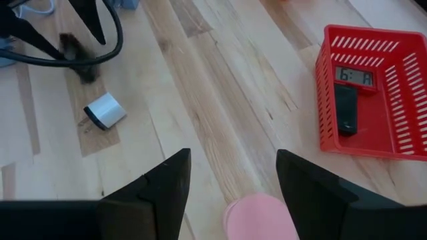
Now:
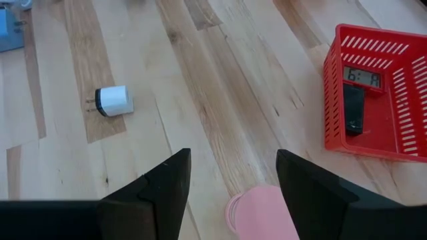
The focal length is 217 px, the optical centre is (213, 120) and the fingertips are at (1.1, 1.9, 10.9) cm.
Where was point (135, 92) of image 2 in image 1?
[127, 103]
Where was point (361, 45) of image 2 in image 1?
[351, 44]
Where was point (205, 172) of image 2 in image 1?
[200, 180]
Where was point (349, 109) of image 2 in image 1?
[341, 109]
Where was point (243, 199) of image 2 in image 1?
[240, 205]
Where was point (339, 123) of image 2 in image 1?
[332, 124]
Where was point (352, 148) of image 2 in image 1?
[347, 149]
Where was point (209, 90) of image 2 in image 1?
[201, 96]
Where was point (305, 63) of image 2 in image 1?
[297, 64]
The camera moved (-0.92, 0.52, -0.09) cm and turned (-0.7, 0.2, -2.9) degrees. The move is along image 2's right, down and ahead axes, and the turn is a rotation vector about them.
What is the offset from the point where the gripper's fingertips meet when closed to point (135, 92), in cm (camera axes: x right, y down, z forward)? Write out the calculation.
In image 1: (127, 103)
Lens distortion: small
With the camera's turn undone = (127, 103) rotated by (0.7, -0.2, 2.9) degrees = (127, 96)
Shift in x = 127 - 135 = -8 px, too small to triangulate
Depth ≈ 27.8 cm
Right of the camera ≈ -10.1 cm
Down from the camera ≈ -3.7 cm
From the fingertips = (right, down, depth) - fingertips = (-10.1, -3.7, 27.8) - (1.1, 1.9, 10.9) = (-11.2, -5.6, 16.9) cm
Between the fingers? no
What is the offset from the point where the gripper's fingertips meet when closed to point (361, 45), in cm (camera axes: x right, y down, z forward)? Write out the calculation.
In image 1: (351, 44)
Lens distortion: small
With the camera's turn undone = (351, 44) rotated by (0.7, -0.2, 2.9) degrees = (354, 48)
Shift in x = 354 - 361 = -7 px, too small to triangulate
Depth ≈ 26.6 cm
Right of the camera ≈ 18.4 cm
Down from the camera ≈ -9.4 cm
From the fingertips = (right, down, depth) - fingertips = (18.4, -9.4, 26.6) - (1.1, 1.9, 10.9) = (17.3, -11.3, 15.7) cm
Between the fingers? no
